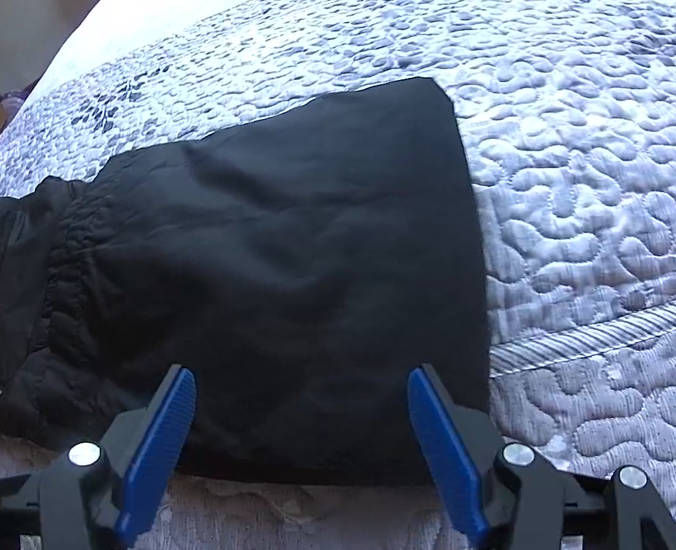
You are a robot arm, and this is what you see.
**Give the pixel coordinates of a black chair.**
No black chair visible

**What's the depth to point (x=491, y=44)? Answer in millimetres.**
Roughly 319 millimeters

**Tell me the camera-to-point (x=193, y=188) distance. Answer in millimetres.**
Roughly 231 millimeters

